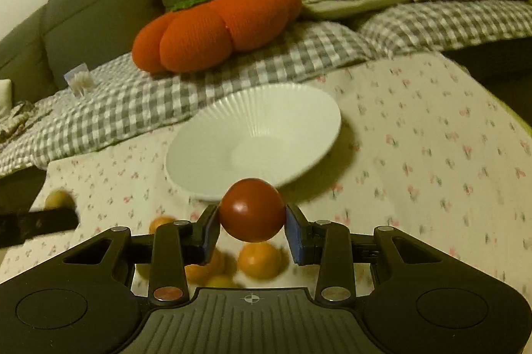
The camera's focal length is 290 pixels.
Tell me the distance from the camera to the grey checked blanket seen at (129,104). Give it in cm. Format: JSON
Answer:
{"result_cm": 50.2}
Tell me the distance from the camera to the white ribbed plate. Give it in cm. Format: JSON
Answer:
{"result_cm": 37.0}
Tell me the distance from the camera to the red tomato seen at (251,211). Give it in cm. Format: JSON
Answer:
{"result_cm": 13.0}
I need the width of the red tomato seen at (251,211). Give it in cm. Format: JSON
Answer:
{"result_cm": 3.1}
distance the white ribbed plate seen at (270,133) and the red tomato seen at (251,211)
Give it in cm. Format: JSON
Answer:
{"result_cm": 24.5}
